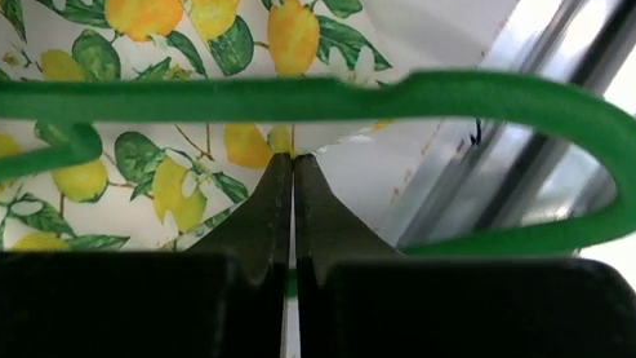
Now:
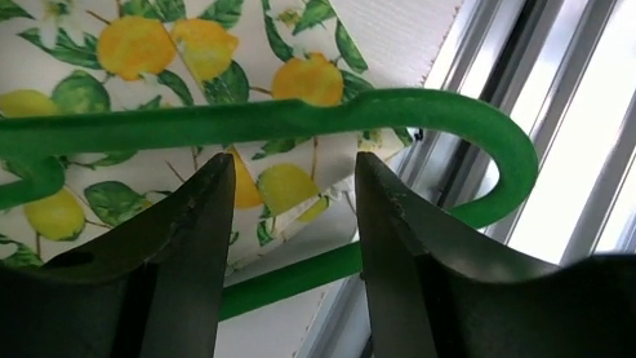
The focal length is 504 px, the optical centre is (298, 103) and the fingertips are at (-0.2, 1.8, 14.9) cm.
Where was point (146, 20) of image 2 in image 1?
out of view
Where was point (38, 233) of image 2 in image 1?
[62, 194]
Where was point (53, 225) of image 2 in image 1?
[77, 188]
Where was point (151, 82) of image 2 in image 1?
[160, 43]
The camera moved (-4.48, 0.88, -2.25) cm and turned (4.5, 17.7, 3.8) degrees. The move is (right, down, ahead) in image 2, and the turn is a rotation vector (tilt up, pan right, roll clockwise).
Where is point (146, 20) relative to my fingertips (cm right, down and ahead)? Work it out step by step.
Match in image 1: out of view, so can't triangulate
Depth by eye ≈ 16.7 cm
Right of the camera = (x − centre x) × depth / focal length = (146 − 298) × 16.7 / 504 = -5.0 cm
Down from the camera = (y − centre y) × depth / focal length = (20 − 103) × 16.7 / 504 = -2.8 cm
From the fingertips = (right, down, depth) − fingertips = (-5.0, -2.8, 16.7) − (-0.2, 1.8, 14.9) = (-4.8, -4.6, 1.8) cm
If I closed now, would that point be between the fingertips? no
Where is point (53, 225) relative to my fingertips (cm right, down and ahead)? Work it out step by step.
Match in image 1: (77, 188)
Lens distortion: small
Corrected for the turn = (77, 188) rotated by (-4.5, -17.7, -3.8) degrees = (-144, 277)
Shift in x = -144 − 53 = -197 px
Pixels from centre = -144 − 298 = -442 px
Depth = (focal length × move right − pixels from centre × move ahead) / shift = (504 × (-4.48) − (-442) × (-2.25)) / (-197) = (-2257.92 − 994.5) / (-197) = -3252.42 / (-197) = 16.5 cm
Right of the camera = (x − centre x) × depth / focal length = (53 − 298) × 16.5 / 504 = -8.0 cm
Down from the camera = (y − centre y) × depth / focal length = (225 − 103) × 16.5 / 504 = 4.0 cm
From the fingertips = (right, down, depth) − fingertips = (-8.0, 4.0, 16.5) − (-0.2, 1.8, 14.9) = (-7.8, 2.2, 1.6) cm
If I closed now, would that point be between the fingertips? no
